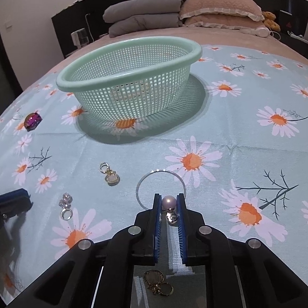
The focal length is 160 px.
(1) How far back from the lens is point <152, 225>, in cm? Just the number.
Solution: 8.3
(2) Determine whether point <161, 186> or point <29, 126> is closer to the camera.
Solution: point <161, 186>
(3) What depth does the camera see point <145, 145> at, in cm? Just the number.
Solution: 17.7
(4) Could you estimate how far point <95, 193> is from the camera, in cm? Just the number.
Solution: 14.8
